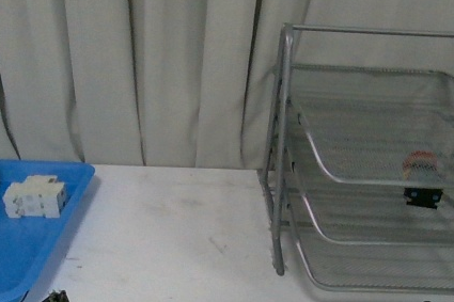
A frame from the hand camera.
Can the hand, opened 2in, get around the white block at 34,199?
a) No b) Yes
a
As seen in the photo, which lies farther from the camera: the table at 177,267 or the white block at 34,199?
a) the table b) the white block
b
